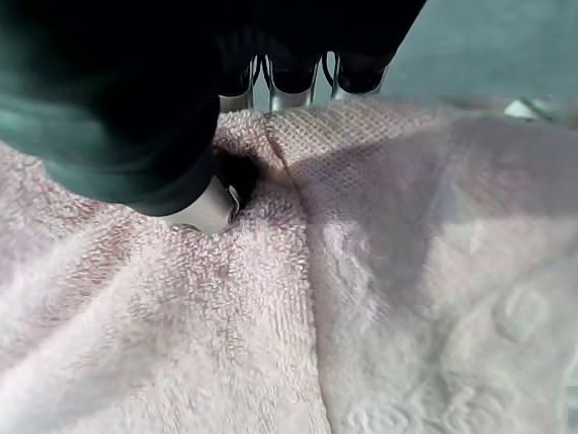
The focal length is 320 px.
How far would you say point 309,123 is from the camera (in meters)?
0.108

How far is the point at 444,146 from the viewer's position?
0.391 ft

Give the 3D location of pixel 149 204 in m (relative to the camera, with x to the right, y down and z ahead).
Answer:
(-0.031, -0.003, 0.068)

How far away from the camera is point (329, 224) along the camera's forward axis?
0.110 meters

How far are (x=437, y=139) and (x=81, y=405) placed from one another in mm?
159

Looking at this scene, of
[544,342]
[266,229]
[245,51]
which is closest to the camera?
[245,51]

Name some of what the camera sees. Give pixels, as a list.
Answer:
- pink cloth (155, 350)

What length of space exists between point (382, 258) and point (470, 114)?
5.8cm

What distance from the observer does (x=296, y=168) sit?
10.9cm

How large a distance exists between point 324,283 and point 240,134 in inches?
2.27

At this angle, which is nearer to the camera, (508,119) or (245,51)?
(245,51)

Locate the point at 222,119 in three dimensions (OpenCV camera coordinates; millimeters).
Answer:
(-21, -31, 101)

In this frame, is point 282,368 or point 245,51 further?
point 282,368

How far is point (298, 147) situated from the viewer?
108mm

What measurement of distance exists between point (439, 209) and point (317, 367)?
0.071m

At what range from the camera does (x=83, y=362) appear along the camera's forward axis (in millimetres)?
105

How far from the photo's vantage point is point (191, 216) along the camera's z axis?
8.1cm

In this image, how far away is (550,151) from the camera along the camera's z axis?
0.122m
